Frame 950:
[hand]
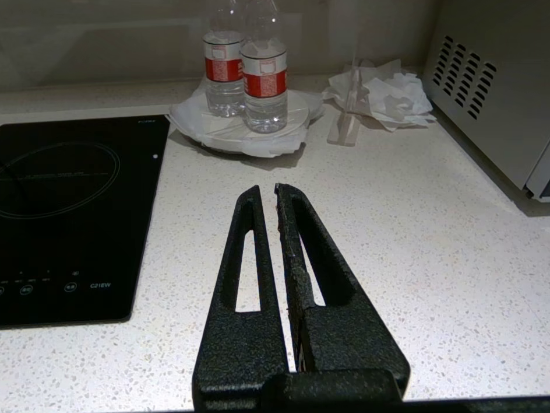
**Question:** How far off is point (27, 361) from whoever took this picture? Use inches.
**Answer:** About 12.8 in.

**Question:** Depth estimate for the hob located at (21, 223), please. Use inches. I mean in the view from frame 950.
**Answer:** I'd estimate 18.0 in.

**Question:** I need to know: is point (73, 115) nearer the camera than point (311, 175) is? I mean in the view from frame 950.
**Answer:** No.

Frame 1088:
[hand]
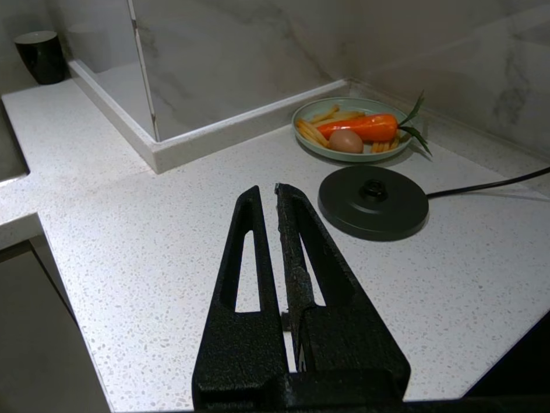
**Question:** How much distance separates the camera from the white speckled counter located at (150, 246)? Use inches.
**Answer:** Approximately 18.0 in.

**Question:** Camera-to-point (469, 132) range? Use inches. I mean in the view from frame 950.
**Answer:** 23.5 in, roughly.

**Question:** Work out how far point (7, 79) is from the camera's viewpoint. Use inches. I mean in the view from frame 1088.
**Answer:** I'd estimate 33.5 in.

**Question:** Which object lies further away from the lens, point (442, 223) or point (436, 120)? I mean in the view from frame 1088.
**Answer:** The farther one is point (436, 120).

